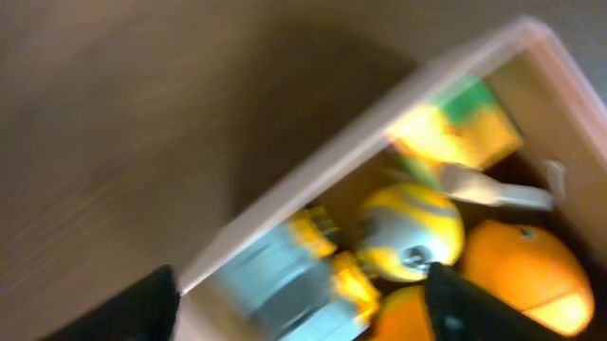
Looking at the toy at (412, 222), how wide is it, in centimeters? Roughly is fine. about 6 centimeters
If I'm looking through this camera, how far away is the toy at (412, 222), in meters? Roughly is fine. about 0.17 meters
